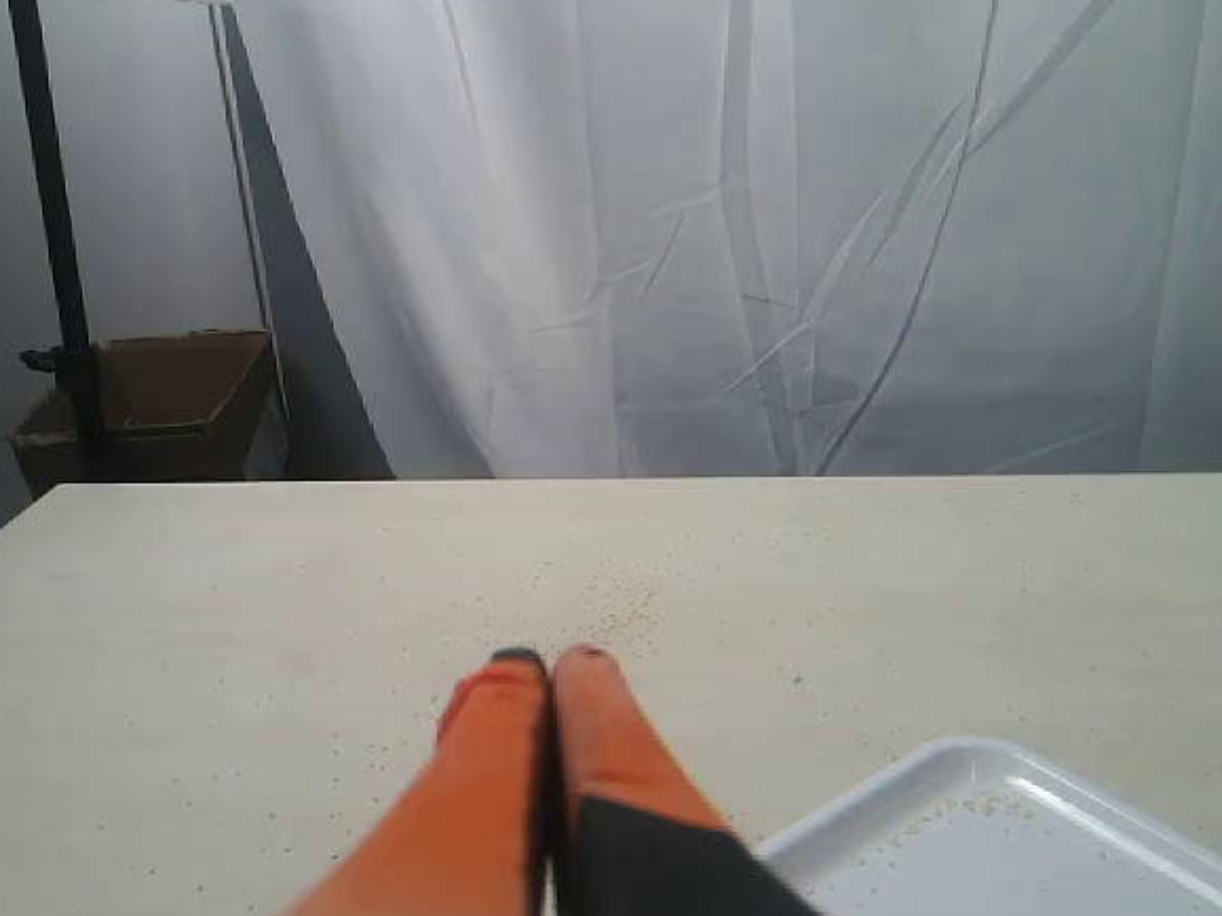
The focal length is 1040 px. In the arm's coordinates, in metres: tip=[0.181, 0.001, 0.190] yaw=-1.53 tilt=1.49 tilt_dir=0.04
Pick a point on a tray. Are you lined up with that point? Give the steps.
Tray: at (1012, 862)
Going straight down, the gripper lands: below the picture
Error right in the picture ≈ 0.164 m
Error up in the picture ≈ 0.190 m
Picture right, in the arm's axes = (cos(yaw), sin(yaw)) = (cos(-1.53), sin(-1.53)) = (0.041, -0.999)
Picture up, in the arm's axes = (-sin(yaw), cos(yaw)) = (0.999, 0.041)
Move = error right · picture right + error up · picture up = 0.164 · (0.041, -0.999) + 0.190 · (0.999, 0.041) = (0.197, -0.156) m
Goal = tip + move = (0.181, 0.001) + (0.197, -0.156) = (0.378, -0.155) m
Length of the move = √(0.197² + (-0.156)²) = 0.251 m
Lined up (within 0.02 m)? 0.251 ≥ 0.02, so no
